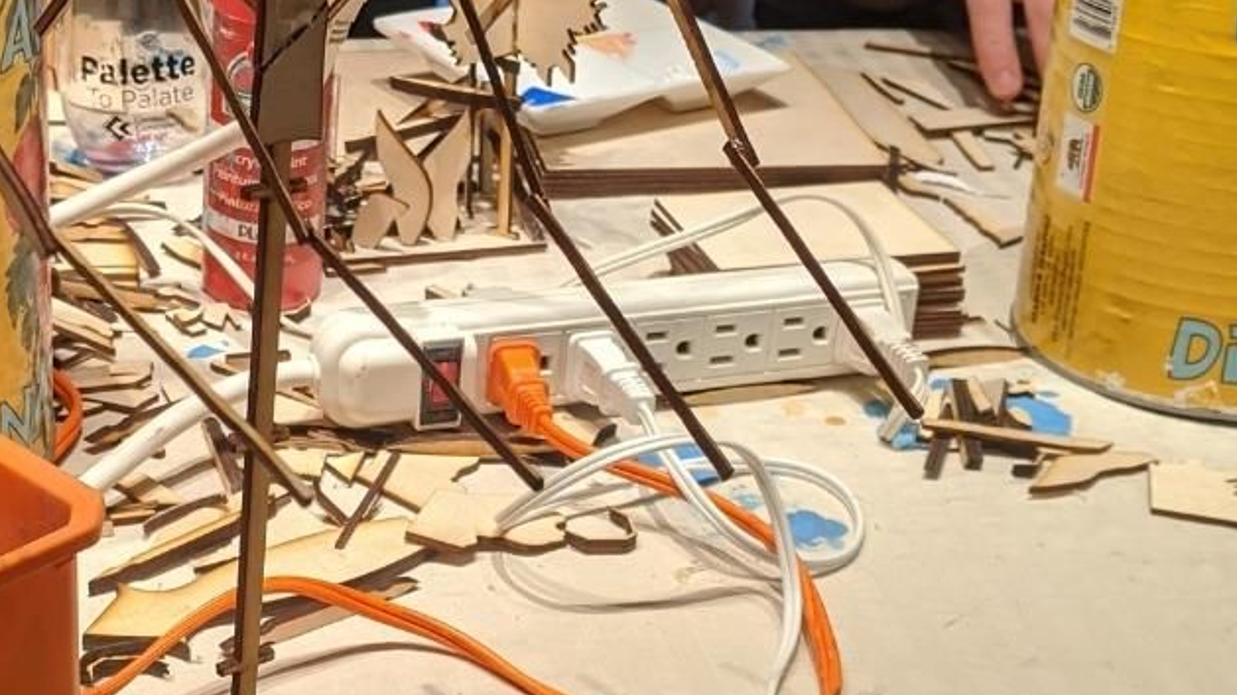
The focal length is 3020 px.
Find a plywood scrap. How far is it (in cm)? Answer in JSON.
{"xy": [280, 562], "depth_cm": 108.5}
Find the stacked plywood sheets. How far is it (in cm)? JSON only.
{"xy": [696, 144], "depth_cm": 142.6}
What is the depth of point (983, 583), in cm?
109.3
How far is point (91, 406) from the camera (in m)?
1.189
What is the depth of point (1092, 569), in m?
1.106
